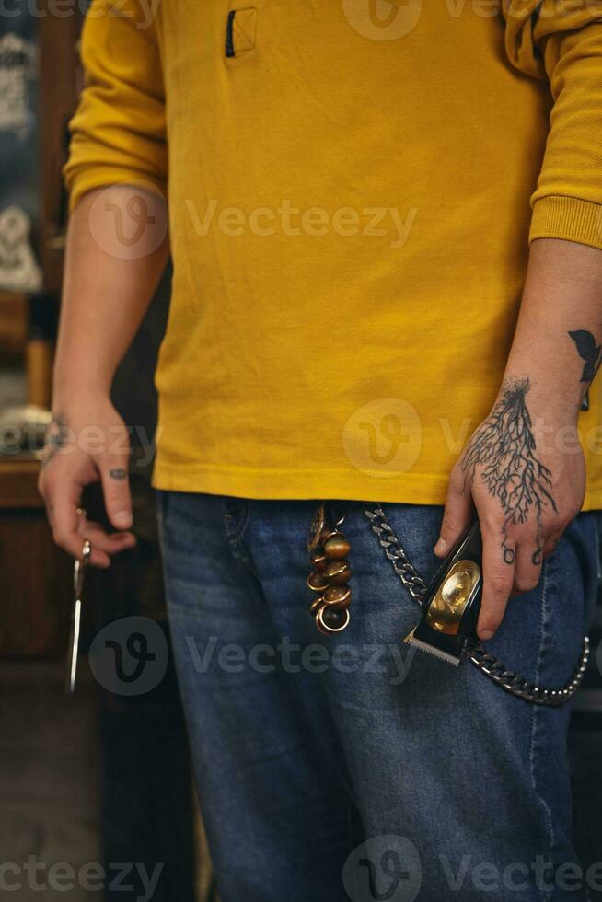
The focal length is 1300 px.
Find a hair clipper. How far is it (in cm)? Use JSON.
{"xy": [453, 603], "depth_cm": 82.9}
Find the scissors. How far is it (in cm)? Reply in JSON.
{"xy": [76, 613], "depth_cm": 109.3}
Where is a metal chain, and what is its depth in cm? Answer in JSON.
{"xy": [478, 651], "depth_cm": 87.2}
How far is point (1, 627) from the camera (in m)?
1.515
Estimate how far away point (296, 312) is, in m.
0.928
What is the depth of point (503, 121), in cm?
89.4
